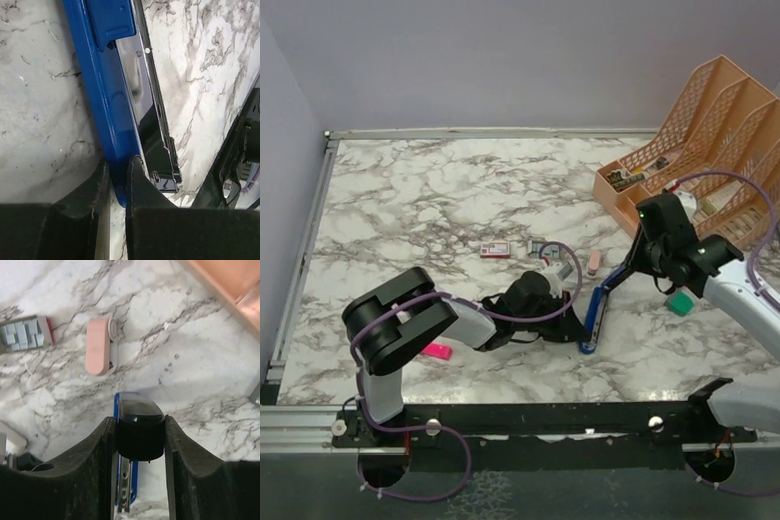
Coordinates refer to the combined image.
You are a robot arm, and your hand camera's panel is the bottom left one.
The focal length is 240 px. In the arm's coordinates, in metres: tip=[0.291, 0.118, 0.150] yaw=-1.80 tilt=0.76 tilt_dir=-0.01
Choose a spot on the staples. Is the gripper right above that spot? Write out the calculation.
Staples: pixel (22, 333)
Spot straight below the gripper: (141, 421)
Offset right in the picture ~ -0.184 m
Offset up in the picture ~ 0.073 m
Picture right, in the arm's axes = (cos(yaw), sin(yaw)) = (cos(-1.80), sin(-1.80)) = (-0.227, -0.974)
Picture up, in the arm's axes = (-sin(yaw), cos(yaw)) = (0.974, -0.227)
Move = offset right * picture right + offset up * picture up = -0.184 * (-0.227, -0.974) + 0.073 * (0.974, -0.227) = (0.113, 0.163) m
Target = tip + move = (0.291, 0.118) + (0.113, 0.163) = (0.404, 0.281) m
Distance to move = sqrt(0.113**2 + 0.163**2) = 0.198 m
Lined up (within 0.02 m)? 0.198 >= 0.02, so no
